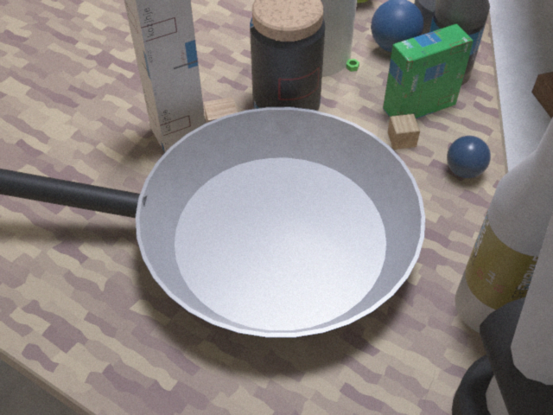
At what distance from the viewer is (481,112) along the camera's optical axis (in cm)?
70.7

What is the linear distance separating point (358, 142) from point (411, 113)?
8.9cm

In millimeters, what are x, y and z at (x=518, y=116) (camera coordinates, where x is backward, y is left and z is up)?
(-691, -243, 91)

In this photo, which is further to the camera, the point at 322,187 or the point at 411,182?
the point at 322,187

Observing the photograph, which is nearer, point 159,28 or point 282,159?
point 159,28

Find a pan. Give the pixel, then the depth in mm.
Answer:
[266,220], 619 mm

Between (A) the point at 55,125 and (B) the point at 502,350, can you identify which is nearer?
(B) the point at 502,350

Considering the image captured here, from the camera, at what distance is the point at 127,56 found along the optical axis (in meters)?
0.764

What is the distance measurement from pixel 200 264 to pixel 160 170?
0.297ft

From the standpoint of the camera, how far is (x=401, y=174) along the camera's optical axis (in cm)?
60.4

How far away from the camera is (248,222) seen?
0.617m

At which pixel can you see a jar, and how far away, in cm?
(287, 53), 61.7 cm

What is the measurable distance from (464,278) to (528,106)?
248 mm

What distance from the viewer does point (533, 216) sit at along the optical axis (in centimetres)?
43.8

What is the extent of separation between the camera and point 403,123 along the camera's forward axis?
0.666 metres

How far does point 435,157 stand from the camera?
0.670m

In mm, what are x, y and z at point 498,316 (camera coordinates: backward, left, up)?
(-437, -141, -69)

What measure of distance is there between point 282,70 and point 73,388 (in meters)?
0.327

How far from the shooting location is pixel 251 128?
65.1cm
